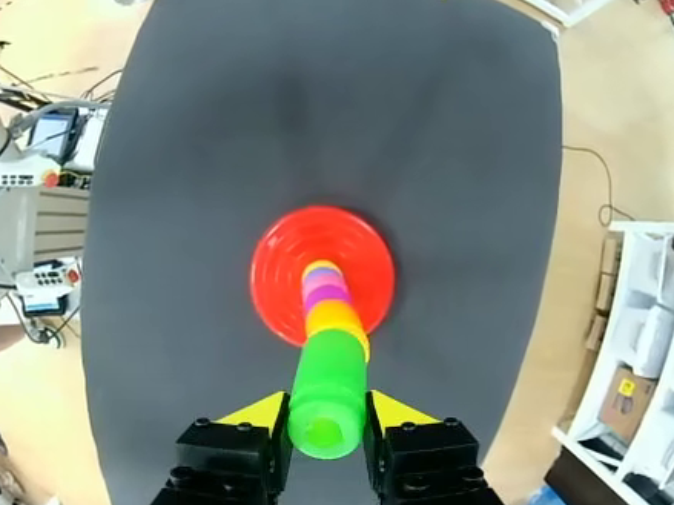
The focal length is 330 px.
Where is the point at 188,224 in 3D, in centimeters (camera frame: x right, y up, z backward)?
(-18.8, 3.8, -38.2)

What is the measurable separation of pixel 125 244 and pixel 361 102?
366 mm

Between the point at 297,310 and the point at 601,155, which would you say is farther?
the point at 601,155

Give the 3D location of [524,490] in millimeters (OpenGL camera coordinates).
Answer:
(1098, -1354, -1265)

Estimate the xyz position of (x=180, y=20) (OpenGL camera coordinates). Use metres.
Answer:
(-0.235, 0.360, -0.358)

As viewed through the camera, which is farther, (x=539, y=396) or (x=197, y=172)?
(x=539, y=396)

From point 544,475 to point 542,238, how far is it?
1.80 m

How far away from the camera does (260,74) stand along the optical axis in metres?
0.37

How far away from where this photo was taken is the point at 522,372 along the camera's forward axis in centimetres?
120.9

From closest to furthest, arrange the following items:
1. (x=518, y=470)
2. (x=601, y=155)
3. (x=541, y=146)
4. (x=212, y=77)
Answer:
1. (x=212, y=77)
2. (x=541, y=146)
3. (x=601, y=155)
4. (x=518, y=470)

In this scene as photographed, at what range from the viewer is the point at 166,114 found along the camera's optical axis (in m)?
0.37

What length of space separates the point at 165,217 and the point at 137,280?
3.76 inches

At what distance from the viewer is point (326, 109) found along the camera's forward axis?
38.2 centimetres

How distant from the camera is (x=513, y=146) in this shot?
394mm

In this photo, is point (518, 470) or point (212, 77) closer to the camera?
point (212, 77)

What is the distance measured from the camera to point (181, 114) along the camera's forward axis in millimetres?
371

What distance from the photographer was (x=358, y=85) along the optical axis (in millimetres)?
381

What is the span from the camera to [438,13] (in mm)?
376

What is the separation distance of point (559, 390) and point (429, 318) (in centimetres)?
139.8

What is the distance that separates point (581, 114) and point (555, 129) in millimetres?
1213

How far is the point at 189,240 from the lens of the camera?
0.38m

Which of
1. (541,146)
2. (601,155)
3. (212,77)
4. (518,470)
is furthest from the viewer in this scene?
(518,470)

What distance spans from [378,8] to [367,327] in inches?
17.66
